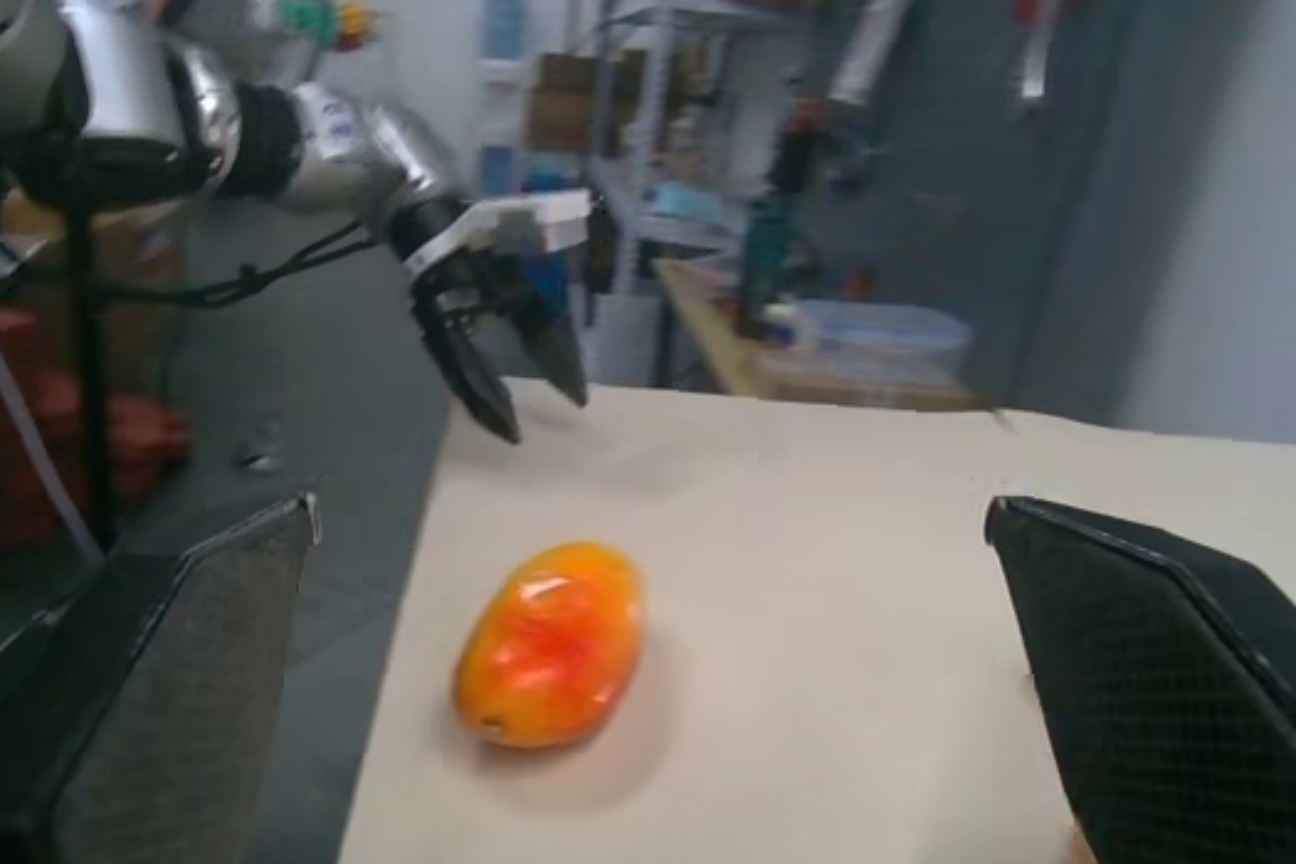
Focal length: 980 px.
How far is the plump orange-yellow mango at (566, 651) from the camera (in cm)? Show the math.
Real size ≈ 5.4 cm
Edges: (483, 610), (627, 682)
Size in the image = √((627 − 483)² + (682 − 610)²) = 161 px
Depth = focal length × real size / size in the image = 980 × 5.4 / 161 = 32.9 cm
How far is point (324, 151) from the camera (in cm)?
45.3
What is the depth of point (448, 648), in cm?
39.5
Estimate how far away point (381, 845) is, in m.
0.30
